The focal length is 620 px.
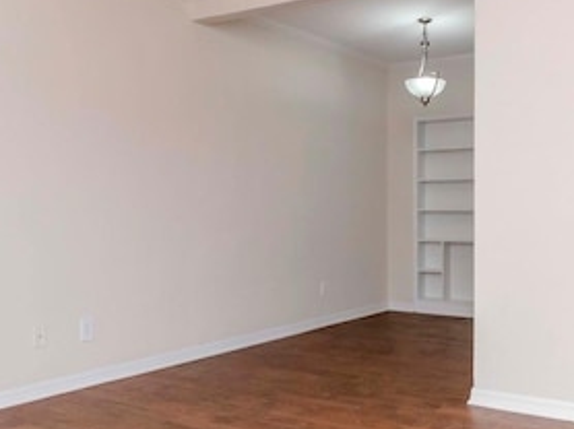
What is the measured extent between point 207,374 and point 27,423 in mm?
1094

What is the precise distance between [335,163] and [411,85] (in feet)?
3.62

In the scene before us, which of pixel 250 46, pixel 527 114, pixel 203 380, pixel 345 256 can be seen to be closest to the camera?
pixel 527 114

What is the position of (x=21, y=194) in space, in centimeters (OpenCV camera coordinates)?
(-142, -11, 374)

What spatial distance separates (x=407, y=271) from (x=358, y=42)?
238 centimetres

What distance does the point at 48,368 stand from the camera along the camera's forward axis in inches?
151

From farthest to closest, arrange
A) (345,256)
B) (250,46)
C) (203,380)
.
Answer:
(345,256) → (250,46) → (203,380)

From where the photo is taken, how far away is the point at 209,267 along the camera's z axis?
469 centimetres

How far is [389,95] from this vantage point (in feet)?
21.1

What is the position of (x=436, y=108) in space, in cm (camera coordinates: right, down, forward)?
(157, -110, 615)

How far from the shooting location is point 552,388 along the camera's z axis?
2906mm

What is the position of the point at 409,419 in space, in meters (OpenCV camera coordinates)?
(0.63, 1.03, 3.04)

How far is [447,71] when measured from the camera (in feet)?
19.9

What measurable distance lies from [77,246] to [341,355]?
6.22 ft

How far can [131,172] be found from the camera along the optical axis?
423cm

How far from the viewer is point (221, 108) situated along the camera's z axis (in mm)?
4755

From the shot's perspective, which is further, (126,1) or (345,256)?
(345,256)

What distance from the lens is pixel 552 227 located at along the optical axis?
9.55 feet

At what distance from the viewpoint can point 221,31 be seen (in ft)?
15.6

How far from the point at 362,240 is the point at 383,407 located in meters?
2.95

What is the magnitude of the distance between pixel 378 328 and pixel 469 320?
3.11ft

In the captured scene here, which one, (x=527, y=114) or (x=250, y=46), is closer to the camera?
(x=527, y=114)
